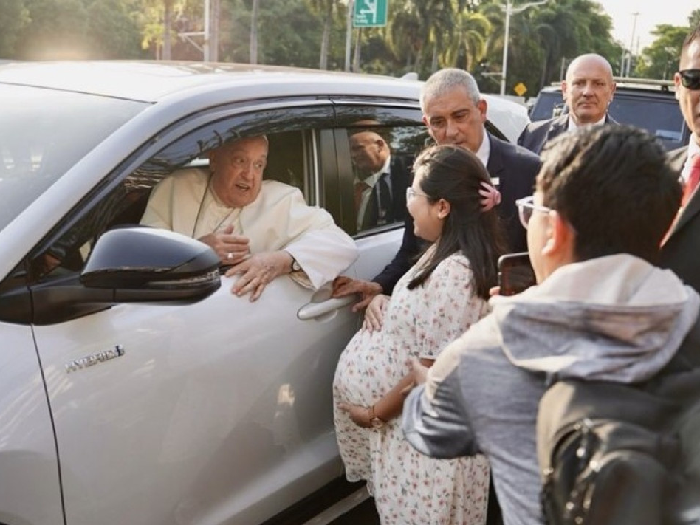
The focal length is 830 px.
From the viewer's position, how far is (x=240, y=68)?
303cm

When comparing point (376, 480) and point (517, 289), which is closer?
point (517, 289)

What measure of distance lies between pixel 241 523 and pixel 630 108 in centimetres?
855

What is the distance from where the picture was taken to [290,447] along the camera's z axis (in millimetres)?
2574

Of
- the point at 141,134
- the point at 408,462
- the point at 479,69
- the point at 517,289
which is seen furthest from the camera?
the point at 479,69

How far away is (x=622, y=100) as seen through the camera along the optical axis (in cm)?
980

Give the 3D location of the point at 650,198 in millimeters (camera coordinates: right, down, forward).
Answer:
(457, -98, 1270)

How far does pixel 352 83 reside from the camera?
3121mm

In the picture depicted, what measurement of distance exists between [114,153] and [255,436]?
89 centimetres

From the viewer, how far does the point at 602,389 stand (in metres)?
1.16

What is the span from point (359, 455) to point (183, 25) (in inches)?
2509

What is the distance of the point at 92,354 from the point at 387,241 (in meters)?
1.46

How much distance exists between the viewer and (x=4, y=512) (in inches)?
68.9

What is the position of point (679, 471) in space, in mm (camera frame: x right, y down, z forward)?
(428, 271, 1084)

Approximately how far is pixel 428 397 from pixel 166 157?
1.15 meters

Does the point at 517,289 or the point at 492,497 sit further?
the point at 492,497

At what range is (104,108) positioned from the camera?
227 cm

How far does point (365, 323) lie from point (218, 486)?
711 mm

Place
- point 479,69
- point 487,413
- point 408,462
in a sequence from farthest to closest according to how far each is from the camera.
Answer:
point 479,69 → point 408,462 → point 487,413

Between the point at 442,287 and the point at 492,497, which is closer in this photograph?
the point at 442,287

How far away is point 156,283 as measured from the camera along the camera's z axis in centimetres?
192

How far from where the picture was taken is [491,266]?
246 cm

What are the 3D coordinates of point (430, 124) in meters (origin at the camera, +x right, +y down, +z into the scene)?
(0.31, -0.54, 3.25)
